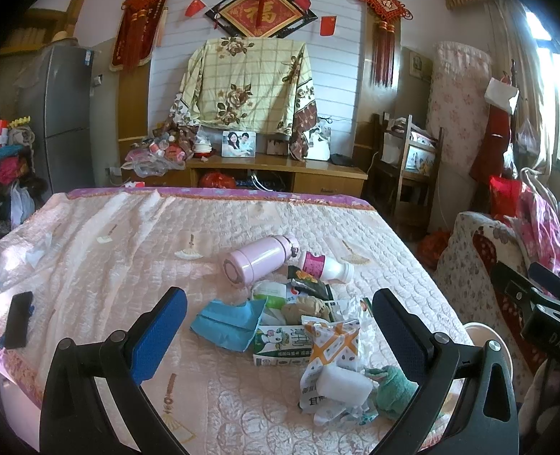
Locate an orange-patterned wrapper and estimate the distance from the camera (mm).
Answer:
(334, 342), 221 mm

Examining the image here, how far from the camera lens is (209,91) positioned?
134.8 centimetres

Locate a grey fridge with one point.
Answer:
(63,120)

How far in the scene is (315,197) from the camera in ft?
2.78

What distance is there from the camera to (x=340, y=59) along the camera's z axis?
136.8 cm

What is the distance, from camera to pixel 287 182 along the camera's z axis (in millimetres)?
1598

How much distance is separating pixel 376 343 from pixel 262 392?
193mm

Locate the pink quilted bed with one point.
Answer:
(103, 253)

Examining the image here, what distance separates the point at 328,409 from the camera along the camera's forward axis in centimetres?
18.7

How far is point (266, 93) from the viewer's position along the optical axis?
138.6cm

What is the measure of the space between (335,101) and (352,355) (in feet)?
5.88

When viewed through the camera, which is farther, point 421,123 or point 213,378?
point 421,123

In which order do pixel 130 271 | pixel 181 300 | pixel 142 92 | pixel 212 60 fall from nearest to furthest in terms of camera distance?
pixel 181 300
pixel 130 271
pixel 212 60
pixel 142 92

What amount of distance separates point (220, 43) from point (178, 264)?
63.19 inches

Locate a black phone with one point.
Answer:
[17,318]

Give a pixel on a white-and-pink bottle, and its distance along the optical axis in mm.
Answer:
[325,266], 407 mm

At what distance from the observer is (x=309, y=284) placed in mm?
365

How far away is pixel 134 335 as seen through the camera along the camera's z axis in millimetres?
62

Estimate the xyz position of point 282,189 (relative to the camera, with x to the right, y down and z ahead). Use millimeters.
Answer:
(18, -281, 1620)

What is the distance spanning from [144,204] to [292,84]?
1.27 meters

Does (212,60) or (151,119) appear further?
(151,119)

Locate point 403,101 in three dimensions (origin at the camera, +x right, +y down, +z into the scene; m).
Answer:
(1.100, -1.122, 1.520)

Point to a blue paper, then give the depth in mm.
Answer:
(229, 321), 274 mm
